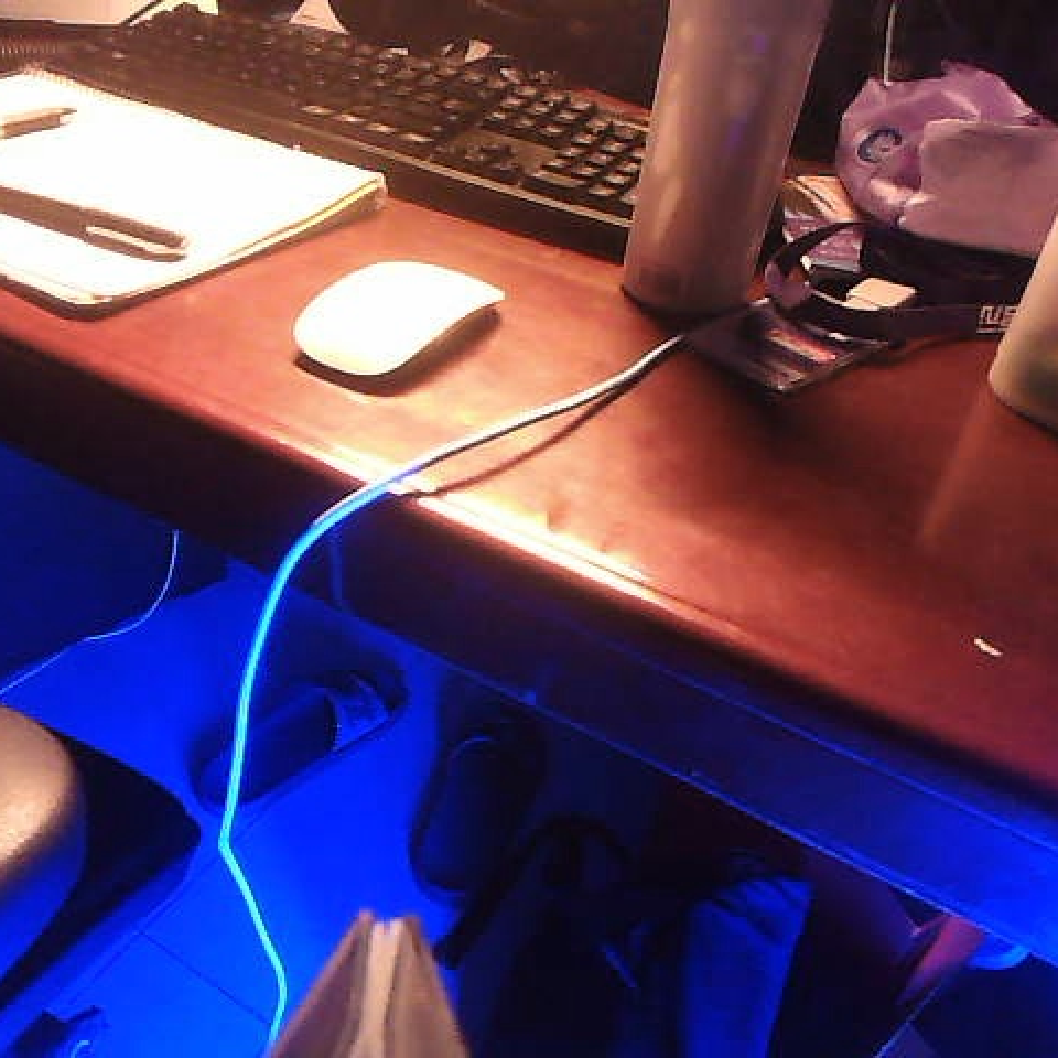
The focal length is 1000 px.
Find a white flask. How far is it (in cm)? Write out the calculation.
Pixel: (737, 60)
Opposite edges: (648, 138), (783, 162)
Size in pixels = √((783 - 648)² + (162 - 138)²) = 137 px
True size ≈ 6.3 cm
Distance from the camera = focal length × true size / size in pixels = 1000 × 6.3 / 137 = 46.0 cm
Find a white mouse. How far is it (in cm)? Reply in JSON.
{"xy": [384, 314], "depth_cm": 44.3}
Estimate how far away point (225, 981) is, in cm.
109.7
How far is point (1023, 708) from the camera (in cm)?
29.5
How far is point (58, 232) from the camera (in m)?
0.484
